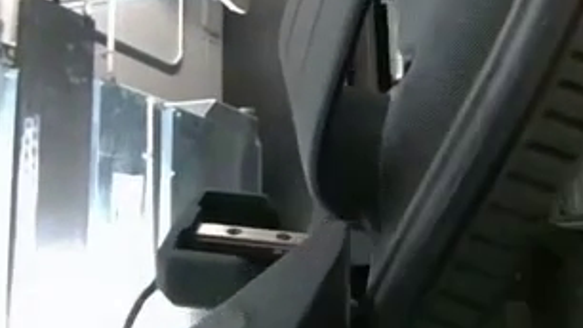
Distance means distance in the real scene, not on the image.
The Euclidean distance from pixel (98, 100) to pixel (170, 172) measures 55 centimetres.
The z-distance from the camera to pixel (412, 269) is 9 centimetres.
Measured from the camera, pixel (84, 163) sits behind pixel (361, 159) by 235 centimetres.
